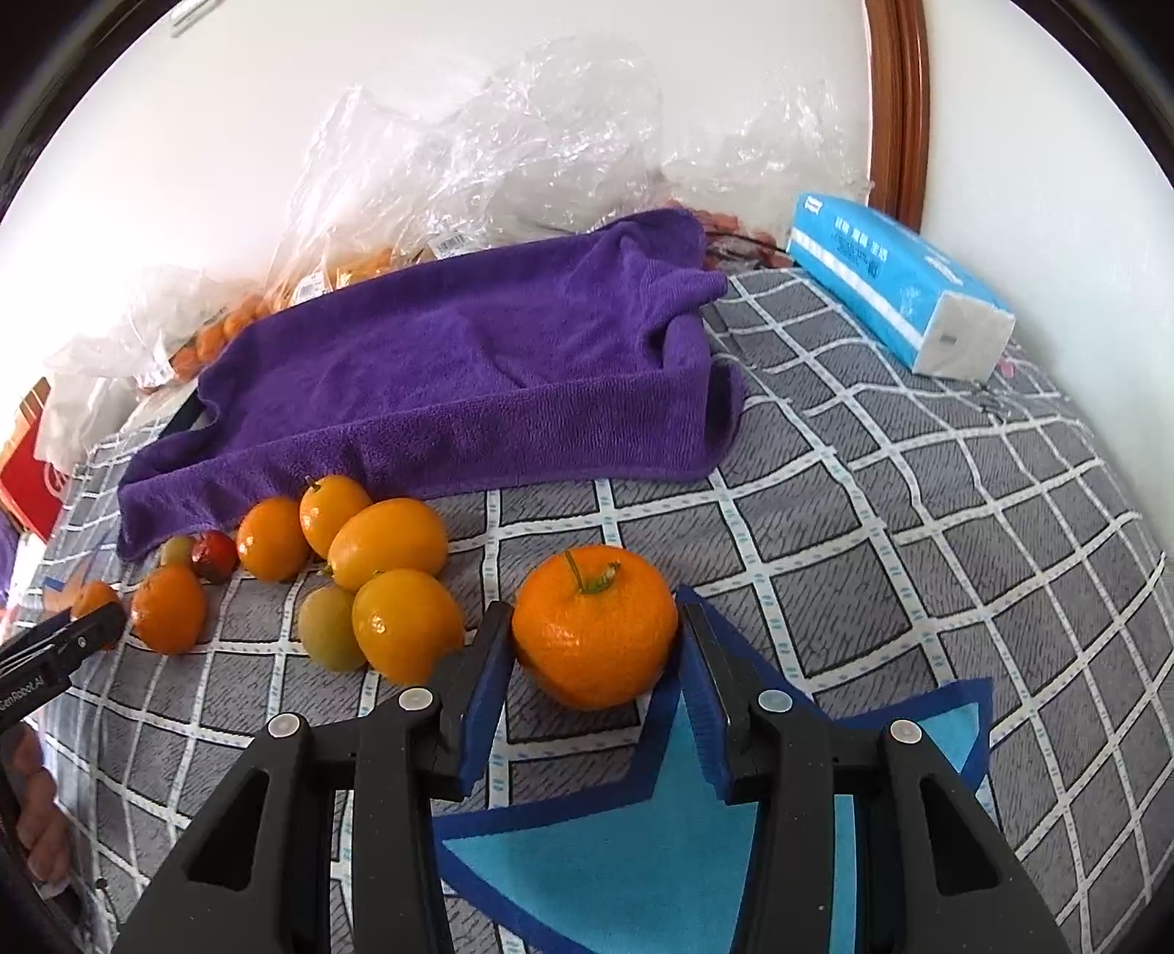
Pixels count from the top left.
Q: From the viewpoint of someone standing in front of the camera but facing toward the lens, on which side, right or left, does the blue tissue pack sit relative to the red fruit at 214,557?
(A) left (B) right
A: A
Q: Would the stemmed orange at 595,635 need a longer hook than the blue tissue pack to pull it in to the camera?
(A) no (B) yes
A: A
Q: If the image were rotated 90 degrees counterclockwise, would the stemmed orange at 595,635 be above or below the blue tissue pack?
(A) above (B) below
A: B
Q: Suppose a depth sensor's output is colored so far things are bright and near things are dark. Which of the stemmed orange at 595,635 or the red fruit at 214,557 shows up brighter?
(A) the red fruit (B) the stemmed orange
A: A
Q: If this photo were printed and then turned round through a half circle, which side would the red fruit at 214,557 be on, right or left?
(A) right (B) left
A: A
